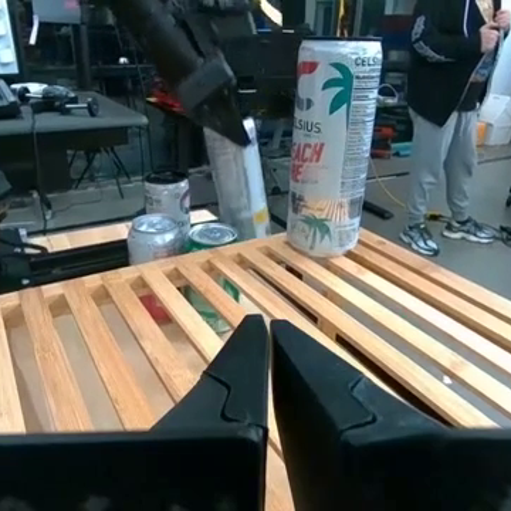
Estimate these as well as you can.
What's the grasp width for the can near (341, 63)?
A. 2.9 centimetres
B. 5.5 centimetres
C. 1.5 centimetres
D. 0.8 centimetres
B
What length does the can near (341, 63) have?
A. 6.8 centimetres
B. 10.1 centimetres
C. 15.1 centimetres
C
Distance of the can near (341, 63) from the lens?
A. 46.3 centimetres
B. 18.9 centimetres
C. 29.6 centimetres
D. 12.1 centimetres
C
